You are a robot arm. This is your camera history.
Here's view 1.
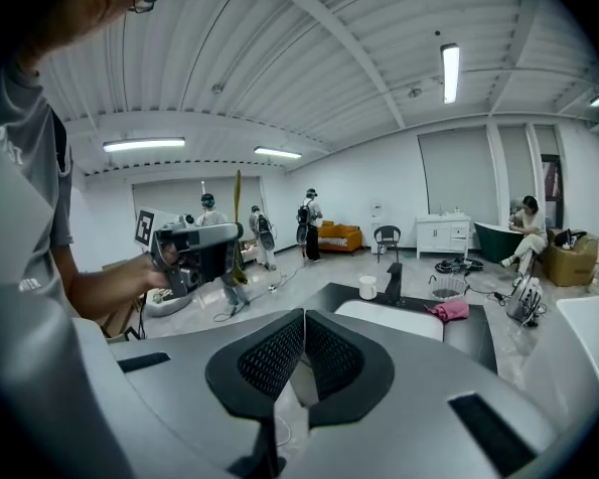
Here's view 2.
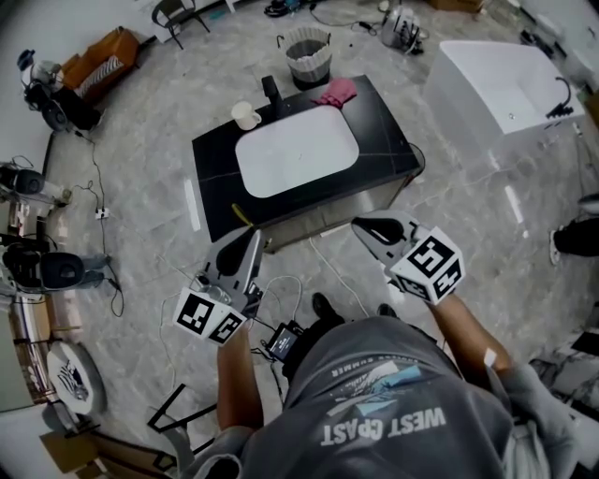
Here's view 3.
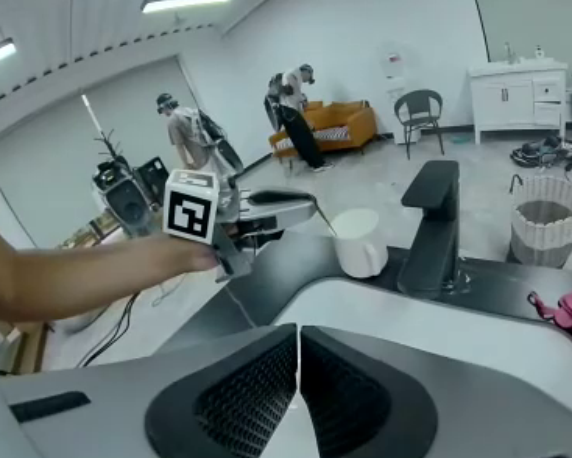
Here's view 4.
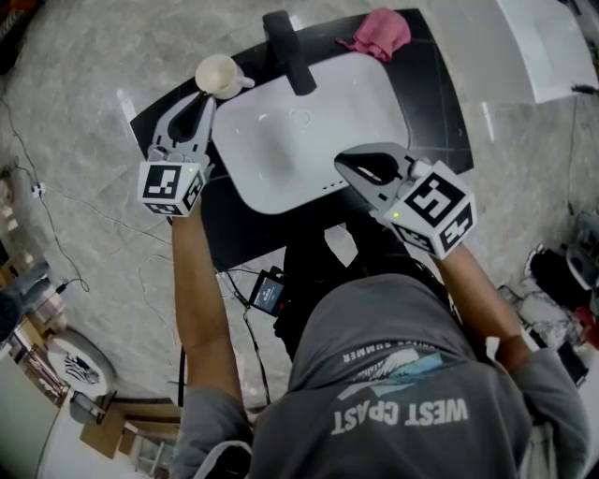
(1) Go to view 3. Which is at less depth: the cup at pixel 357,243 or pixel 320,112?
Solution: cup at pixel 357,243
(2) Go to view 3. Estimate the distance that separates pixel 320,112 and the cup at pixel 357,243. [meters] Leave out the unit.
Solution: 3.42
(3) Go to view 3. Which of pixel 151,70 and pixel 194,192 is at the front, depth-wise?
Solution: pixel 194,192
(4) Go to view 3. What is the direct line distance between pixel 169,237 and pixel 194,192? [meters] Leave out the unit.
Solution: 0.10
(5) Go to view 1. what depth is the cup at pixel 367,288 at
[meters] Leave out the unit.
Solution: 0.64
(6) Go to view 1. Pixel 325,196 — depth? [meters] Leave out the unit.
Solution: 4.19
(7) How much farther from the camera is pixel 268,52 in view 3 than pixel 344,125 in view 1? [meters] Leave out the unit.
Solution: 0.76
